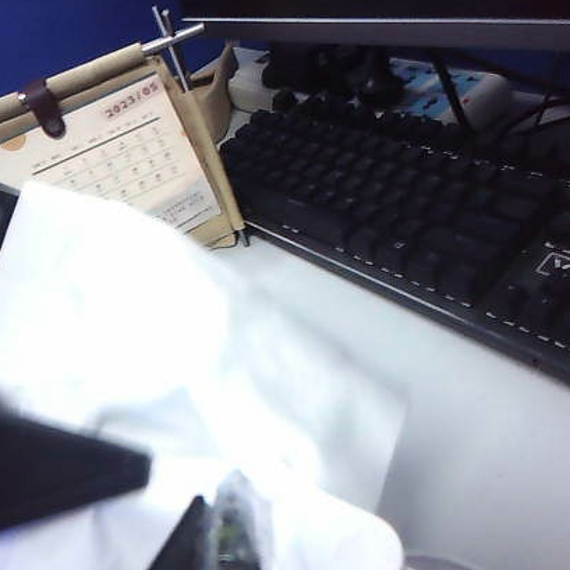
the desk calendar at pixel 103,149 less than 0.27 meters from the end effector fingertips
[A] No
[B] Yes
[A] No
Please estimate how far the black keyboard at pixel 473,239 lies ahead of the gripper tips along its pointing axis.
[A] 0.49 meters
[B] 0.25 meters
[B] 0.25 meters
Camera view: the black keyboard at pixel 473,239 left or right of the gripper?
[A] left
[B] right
[B] right
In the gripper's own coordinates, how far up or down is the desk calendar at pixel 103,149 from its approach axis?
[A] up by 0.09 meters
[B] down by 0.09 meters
[B] down by 0.09 meters
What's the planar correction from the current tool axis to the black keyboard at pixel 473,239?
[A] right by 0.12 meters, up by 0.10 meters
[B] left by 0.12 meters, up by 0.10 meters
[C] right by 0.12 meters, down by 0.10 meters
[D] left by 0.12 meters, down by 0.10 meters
[C] right by 0.12 meters, down by 0.10 meters
